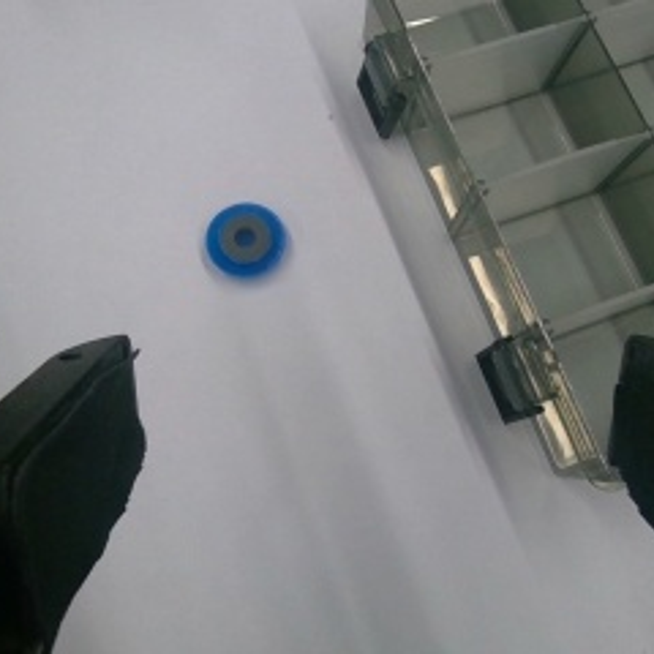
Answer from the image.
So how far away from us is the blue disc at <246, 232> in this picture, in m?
Estimated at 0.218 metres.
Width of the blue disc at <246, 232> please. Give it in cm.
roughly 2.9 centimetres
